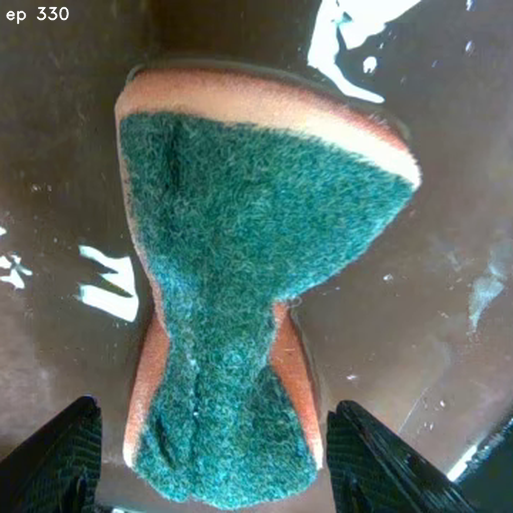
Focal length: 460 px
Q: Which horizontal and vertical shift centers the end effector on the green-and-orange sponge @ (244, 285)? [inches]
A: Right: 0.2 in, up: 1.1 in
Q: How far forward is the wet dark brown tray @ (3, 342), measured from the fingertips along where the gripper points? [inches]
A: ~1.2 in
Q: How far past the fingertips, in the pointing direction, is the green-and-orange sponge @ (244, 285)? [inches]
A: ~0.3 in
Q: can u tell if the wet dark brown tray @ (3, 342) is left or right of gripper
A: Left
